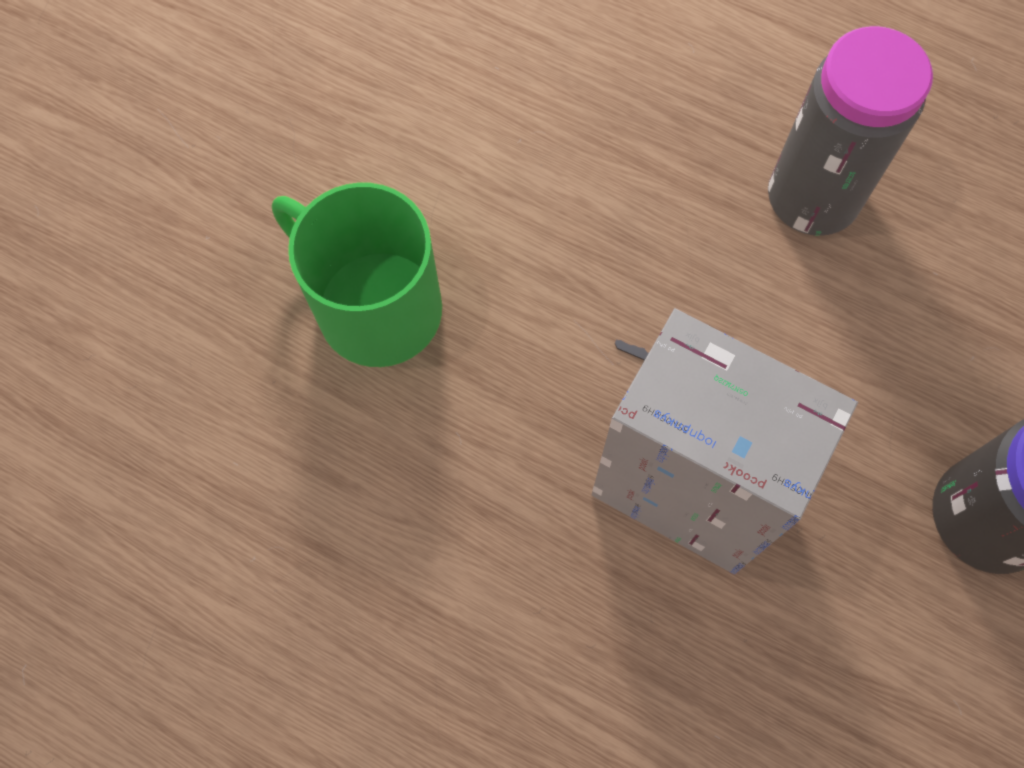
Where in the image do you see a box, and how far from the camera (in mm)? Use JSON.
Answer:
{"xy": [718, 443], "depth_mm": 513}

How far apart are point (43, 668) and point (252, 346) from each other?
236mm

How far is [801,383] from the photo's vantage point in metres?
0.523

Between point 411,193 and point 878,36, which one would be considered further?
point 411,193

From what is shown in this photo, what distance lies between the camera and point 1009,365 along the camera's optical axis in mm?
702

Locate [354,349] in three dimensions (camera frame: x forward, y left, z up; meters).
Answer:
(0.679, 0.101, 0.022)

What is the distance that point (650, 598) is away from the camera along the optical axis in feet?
2.147

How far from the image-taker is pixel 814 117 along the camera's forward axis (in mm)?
629

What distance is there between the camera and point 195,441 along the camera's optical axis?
0.690 meters

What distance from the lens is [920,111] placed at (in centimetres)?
61.5

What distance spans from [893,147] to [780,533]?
9.92 inches

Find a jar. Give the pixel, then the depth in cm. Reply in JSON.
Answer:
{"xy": [849, 129], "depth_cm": 61.2}

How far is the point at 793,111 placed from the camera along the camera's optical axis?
2.516 ft

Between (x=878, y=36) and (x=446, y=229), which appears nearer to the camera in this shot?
(x=878, y=36)

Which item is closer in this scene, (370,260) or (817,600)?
(817,600)

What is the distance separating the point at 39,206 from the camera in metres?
0.748

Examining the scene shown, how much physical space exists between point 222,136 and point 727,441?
451 millimetres

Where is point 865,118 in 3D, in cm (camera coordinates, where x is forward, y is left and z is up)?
(60.0, -20.0, 15.0)

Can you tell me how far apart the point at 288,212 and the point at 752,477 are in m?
0.328
